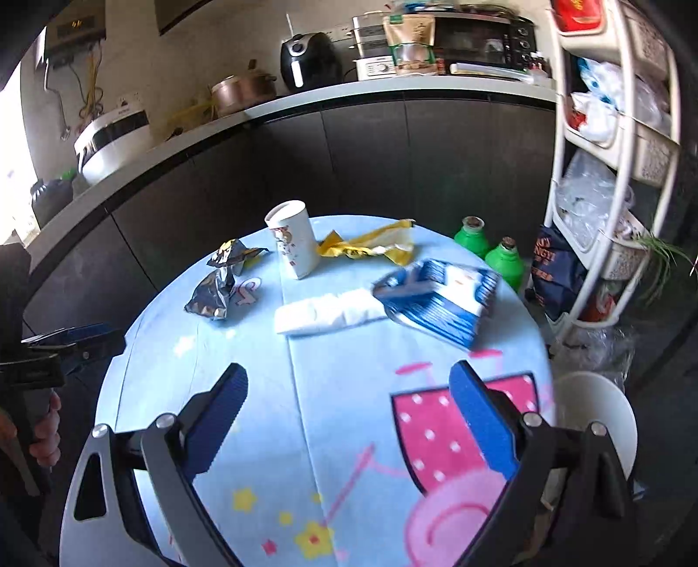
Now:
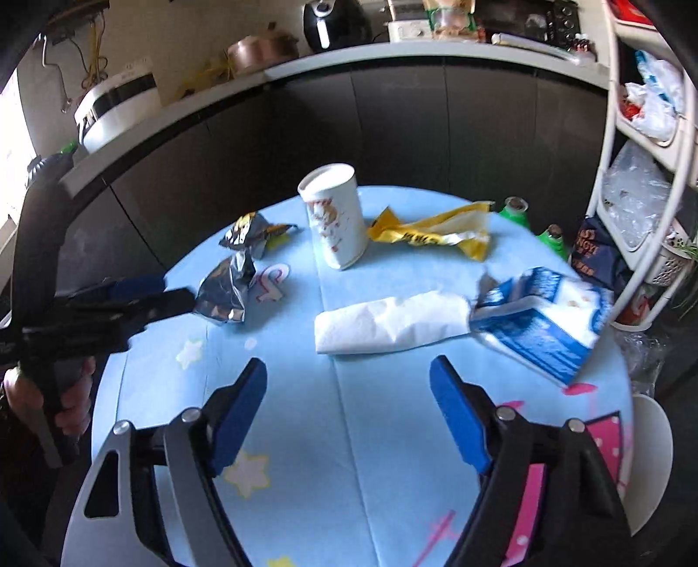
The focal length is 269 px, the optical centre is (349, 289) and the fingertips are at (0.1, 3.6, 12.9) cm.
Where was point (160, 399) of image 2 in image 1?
[158, 384]
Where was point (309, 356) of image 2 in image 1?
[272, 338]
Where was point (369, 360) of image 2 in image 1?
[313, 337]
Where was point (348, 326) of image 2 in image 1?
[298, 315]
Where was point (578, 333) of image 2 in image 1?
[466, 304]
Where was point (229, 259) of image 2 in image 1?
[215, 272]
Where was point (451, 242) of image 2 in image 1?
[379, 252]
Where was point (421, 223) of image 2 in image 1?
[356, 240]
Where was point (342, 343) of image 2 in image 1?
[294, 326]
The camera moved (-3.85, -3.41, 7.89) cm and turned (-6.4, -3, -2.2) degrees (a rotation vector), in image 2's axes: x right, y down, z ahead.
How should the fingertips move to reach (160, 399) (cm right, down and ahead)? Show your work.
In image 1: (158, 384)
Lens distortion: too large to triangulate
Estimated depth ≈ 19.6 cm
Right of the camera ≈ -18.3 cm
Down from the camera ≈ 10.6 cm
Offset = (right, down, depth) − fingertips = (-18.3, 10.6, 19.6) − (0.1, 3.6, 12.9) = (-18.4, 7.0, 6.7) cm
Between the fingers? no
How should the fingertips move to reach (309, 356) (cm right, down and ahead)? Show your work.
In image 1: (272, 338)
Lens distortion: small
Without the rotation = (272, 338) rotated by (6.4, 3, 2.2) degrees = (287, 304)
Parallax in y = 304 − 356 = -52 px
Pixels from centre = 304 − 289 = 15 px
Depth = (focal length × move down − pixels from centre × move ahead) ÷ parallax = (269 × (-3.41) − 15 × 7.89) ÷ (-52) = (-917.29 − 118.35) ÷ (-52) = -1035.64 ÷ (-52) = 19.9 cm
Right of the camera = (x − centre x) × depth ÷ focal length = (309 − 349) × 19.9 ÷ 269 = -3.0 cm
Down from the camera = (y − centre y) × depth ÷ focal length = (356 − 289) × 19.9 ÷ 269 = 5.0 cm
Offset = (right, down, depth) − fingertips = (-3.0, 5.0, 19.9) − (0.1, 3.6, 12.9) = (-3.1, 1.4, 7.0) cm
Between the fingers? no
